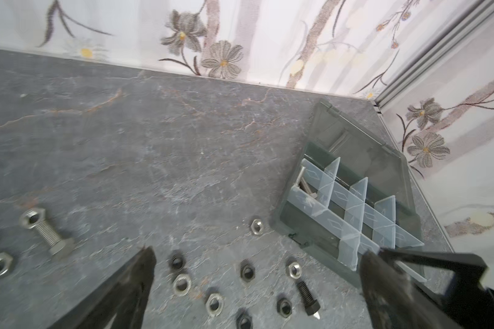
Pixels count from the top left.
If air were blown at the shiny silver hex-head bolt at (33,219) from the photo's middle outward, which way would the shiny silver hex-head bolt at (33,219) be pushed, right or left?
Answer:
left
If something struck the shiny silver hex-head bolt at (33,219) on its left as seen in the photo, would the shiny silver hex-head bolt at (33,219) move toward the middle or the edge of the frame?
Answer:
the middle
